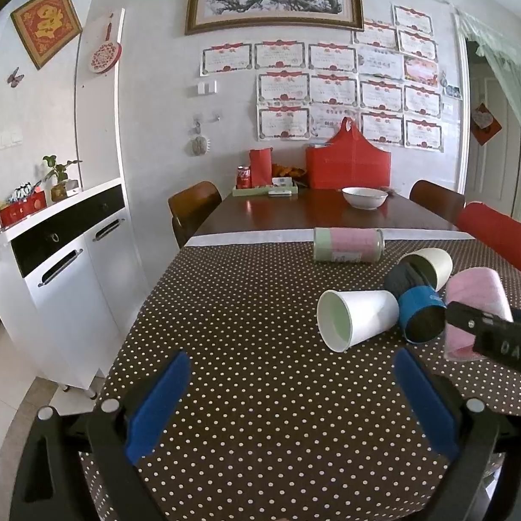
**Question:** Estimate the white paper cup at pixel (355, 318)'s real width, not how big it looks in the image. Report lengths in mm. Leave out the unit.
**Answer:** 62

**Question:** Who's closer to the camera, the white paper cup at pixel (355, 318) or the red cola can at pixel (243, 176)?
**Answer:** white paper cup

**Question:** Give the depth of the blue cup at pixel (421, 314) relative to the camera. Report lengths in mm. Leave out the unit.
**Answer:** 307

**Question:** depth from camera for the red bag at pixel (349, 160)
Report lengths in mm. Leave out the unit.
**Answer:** 1144

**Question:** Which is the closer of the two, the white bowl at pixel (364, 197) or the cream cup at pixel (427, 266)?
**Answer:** cream cup

